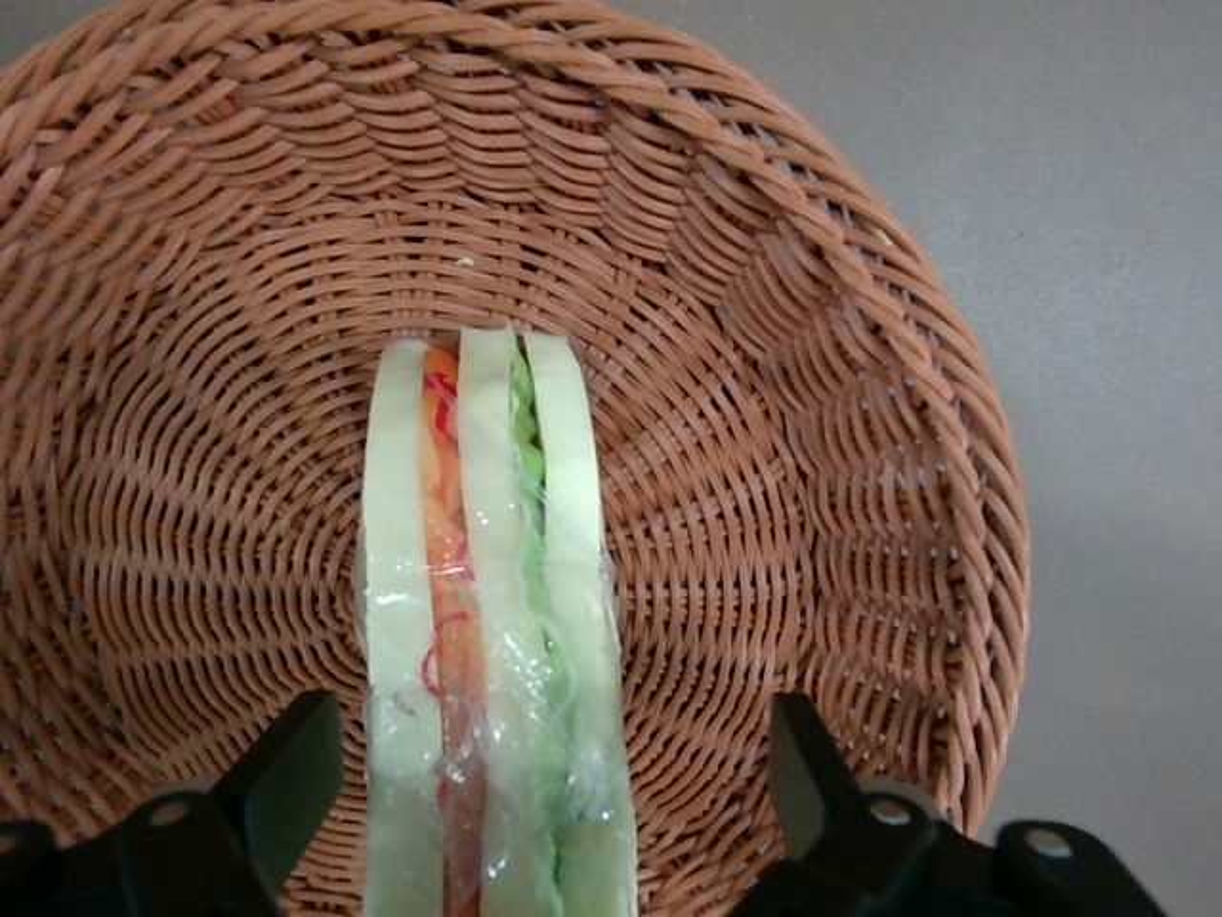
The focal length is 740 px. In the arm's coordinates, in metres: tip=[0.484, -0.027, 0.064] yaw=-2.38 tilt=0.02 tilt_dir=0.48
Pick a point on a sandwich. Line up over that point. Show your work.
Sandwich: pixel (503, 631)
Spot straight below the gripper: (561, 705)
Offset right in the image: about -0.010 m
Offset up in the image: about 0.023 m
Image right, in the arm's axes = (cos(yaw), sin(yaw)) = (cos(-2.38), sin(-2.38)) = (-0.724, -0.690)
Image up, in the arm's axes = (-sin(yaw), cos(yaw)) = (0.690, -0.724)
Move = offset right * image right + offset up * image up = -0.010 * (-0.724, -0.690) + 0.023 * (0.690, -0.724) = (0.023, -0.010) m
Target = tip + move = (0.484, -0.027) + (0.023, -0.010) = (0.507, -0.037) m
Distance to move = sqrt(0.023^2 + (-0.010)^2) = 0.025 m
Lined up before the move (within 0.02 m)? 0.025 >= 0.02, so no
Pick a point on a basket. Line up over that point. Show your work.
Basket: pixel (802, 383)
Spot straight below the gripper: (561, 705)
Offset right in the image: about 0.060 m
Offset up in the image: about 0.069 m
Image right, in the arm's axes = (cos(yaw), sin(yaw)) = (cos(-2.38), sin(-2.38)) = (-0.724, -0.690)
Image up, in the arm's axes = (-sin(yaw), cos(yaw)) = (0.690, -0.724)
Move = offset right * image right + offset up * image up = 0.060 * (-0.724, -0.690) + 0.069 * (0.690, -0.724) = (0.004, -0.091) m
Target = tip + move = (0.484, -0.027) + (0.004, -0.091) = (0.488, -0.118) m
Distance to move = sqrt(0.004^2 + (-0.091)^2) = 0.091 m
Lined up before the move (within 0.02 m)? 0.091 >= 0.02, so no
